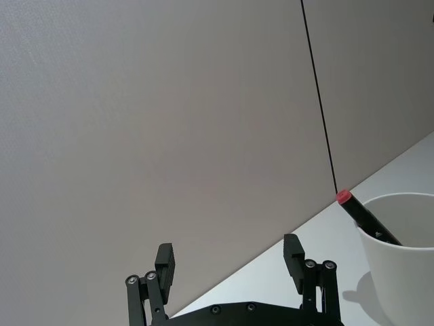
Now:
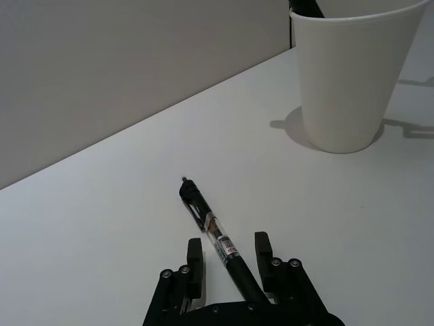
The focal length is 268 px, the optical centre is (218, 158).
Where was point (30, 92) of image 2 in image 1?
hidden
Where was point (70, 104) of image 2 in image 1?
hidden
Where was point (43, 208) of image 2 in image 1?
out of view
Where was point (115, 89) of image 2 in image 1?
[198, 268]
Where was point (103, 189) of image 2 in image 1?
out of view
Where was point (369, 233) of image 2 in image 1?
out of view
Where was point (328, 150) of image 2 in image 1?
out of view
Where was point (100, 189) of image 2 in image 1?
out of view
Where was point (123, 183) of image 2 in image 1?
out of view
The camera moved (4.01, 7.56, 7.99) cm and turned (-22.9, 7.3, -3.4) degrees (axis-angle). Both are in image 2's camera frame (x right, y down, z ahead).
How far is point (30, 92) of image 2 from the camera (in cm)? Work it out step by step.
Match in image 1: hidden, so can't triangulate
Estimated depth: about 26.8 cm
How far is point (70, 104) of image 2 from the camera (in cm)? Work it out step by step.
Match in image 1: hidden, so can't triangulate
Estimated depth: about 29.4 cm
